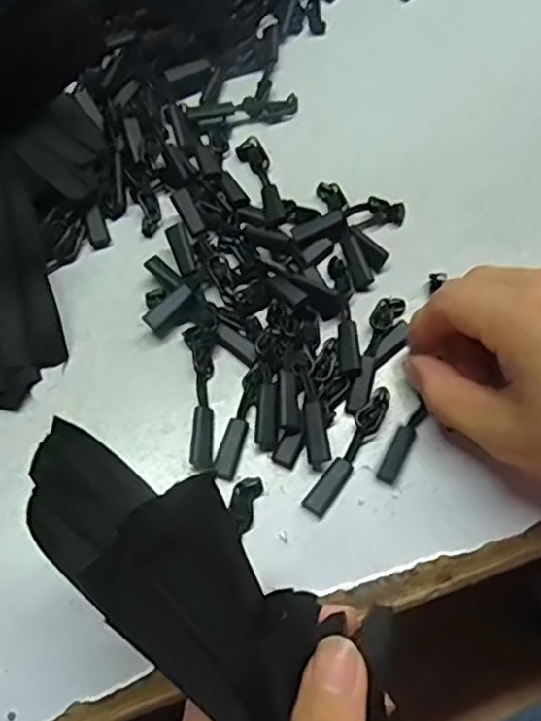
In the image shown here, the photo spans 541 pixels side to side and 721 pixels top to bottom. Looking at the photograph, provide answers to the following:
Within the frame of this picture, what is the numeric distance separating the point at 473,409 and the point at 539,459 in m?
0.027

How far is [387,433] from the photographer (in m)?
0.263

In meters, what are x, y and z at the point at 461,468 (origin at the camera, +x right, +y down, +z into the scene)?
(0.075, 0.042, 0.254)

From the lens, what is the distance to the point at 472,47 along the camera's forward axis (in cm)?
36.1

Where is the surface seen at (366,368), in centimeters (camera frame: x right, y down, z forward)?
(3.9, 0.3, 26.6)

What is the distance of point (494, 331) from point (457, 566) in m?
0.092

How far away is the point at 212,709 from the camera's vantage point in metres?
0.159

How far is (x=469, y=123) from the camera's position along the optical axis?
0.336m

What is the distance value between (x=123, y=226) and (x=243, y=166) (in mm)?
65

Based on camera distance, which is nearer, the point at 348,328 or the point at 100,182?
the point at 348,328

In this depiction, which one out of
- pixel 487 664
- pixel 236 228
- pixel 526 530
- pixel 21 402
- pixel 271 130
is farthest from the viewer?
pixel 487 664

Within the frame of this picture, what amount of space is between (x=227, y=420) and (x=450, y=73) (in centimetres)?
22.6

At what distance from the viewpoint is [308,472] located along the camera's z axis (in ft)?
0.841

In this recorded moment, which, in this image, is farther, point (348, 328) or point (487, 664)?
point (487, 664)

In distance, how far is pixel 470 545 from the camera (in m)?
0.243

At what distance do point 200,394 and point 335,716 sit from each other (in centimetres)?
13.2

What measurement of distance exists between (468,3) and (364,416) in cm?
26.4

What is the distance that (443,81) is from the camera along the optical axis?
34.5cm

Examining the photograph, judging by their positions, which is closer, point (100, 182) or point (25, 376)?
point (25, 376)

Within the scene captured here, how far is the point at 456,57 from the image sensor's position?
35.5 centimetres

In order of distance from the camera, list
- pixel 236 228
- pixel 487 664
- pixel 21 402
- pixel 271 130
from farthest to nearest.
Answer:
1. pixel 487 664
2. pixel 271 130
3. pixel 236 228
4. pixel 21 402

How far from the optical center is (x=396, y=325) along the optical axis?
0.278m

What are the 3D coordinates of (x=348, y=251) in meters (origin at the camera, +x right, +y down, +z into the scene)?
(0.035, -0.049, 0.294)
